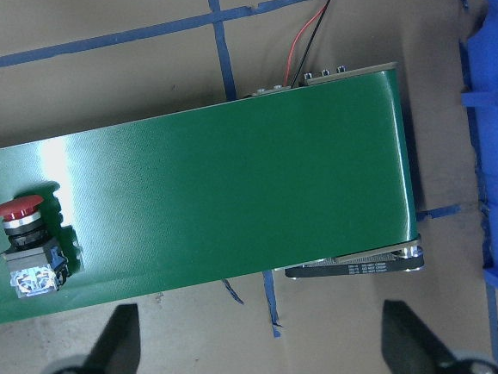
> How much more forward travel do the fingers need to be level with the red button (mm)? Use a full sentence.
The red button lies ahead of the gripper tips, along the gripper axis, by 162 mm.
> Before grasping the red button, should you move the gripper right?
no
